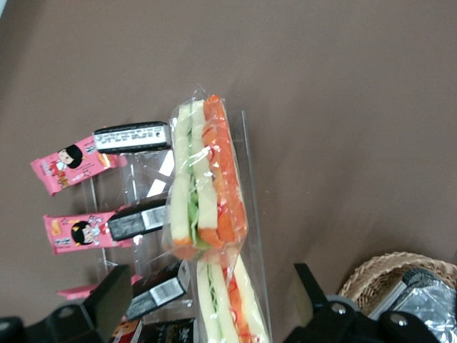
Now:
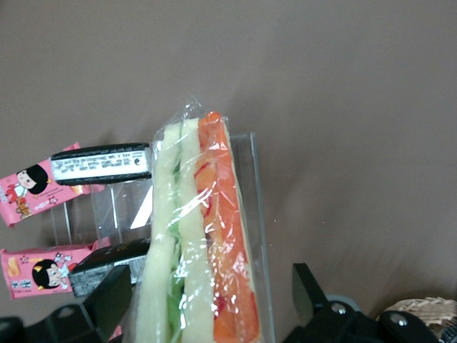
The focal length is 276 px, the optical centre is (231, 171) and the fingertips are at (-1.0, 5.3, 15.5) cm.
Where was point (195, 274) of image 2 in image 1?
[204, 190]
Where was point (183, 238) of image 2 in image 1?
[196, 173]
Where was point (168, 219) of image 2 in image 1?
[186, 161]
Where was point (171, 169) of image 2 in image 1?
[185, 133]
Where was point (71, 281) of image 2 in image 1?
[109, 226]
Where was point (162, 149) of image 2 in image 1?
[178, 121]
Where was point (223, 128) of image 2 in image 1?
[221, 106]
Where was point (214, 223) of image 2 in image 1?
[216, 163]
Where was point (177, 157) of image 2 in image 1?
[189, 126]
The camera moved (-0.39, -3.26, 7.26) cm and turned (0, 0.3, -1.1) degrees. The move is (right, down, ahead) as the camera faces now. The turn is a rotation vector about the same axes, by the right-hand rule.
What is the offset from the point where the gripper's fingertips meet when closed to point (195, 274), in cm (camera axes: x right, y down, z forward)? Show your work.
Same point in image 1: (204, 190)
Lens distortion: small
With the camera's turn undone = (204, 190) rotated by (0, -0.3, 1.1) degrees = (202, 189)
Shift in y = 189 - 274 = -85 px
Pixels from centre = 189 - 171 = 18 px
Depth = (focal length * move down - pixels from centre * move ahead) / shift = (276 * (-3.26) - 18 * 7.26) / (-85) = (-899.76 - 130.68) / (-85) = -1030.44 / (-85) = 12.1 cm
Right of the camera = (x - centre x) * depth / focal length = (195 - 231) * 12.1 / 276 = -1.6 cm
Down from the camera = (y - centre y) * depth / focal length = (274 - 171) * 12.1 / 276 = 4.5 cm
From the fingertips = (right, down, depth) - fingertips = (-1.6, 4.5, 12.1) - (-1.0, 5.3, 15.5) = (-0.6, -0.8, -3.4) cm
Would closing now pinch that exact spot? maybe
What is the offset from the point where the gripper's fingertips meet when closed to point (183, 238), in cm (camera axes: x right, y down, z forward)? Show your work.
Same point in image 1: (196, 173)
Lens distortion: small
With the camera's turn undone = (196, 173) rotated by (0, -0.3, 1.1) degrees = (194, 172)
Shift in y = 172 - 238 = -66 px
Pixels from centre = 172 - 171 = 1 px
Depth = (focal length * move down - pixels from centre * move ahead) / shift = (276 * (-3.26) - 1 * 7.26) / (-66) = (-899.76 - 7.26) / (-66) = -907.02 / (-66) = 13.7 cm
Right of the camera = (x - centre x) * depth / focal length = (183 - 231) * 13.7 / 276 = -2.4 cm
Down from the camera = (y - centre y) * depth / focal length = (238 - 171) * 13.7 / 276 = 3.3 cm
From the fingertips = (right, down, depth) - fingertips = (-2.4, 3.3, 13.7) - (-1.0, 5.3, 15.5) = (-1.4, -2.0, -1.8) cm
Would closing now pinch that exact spot? no
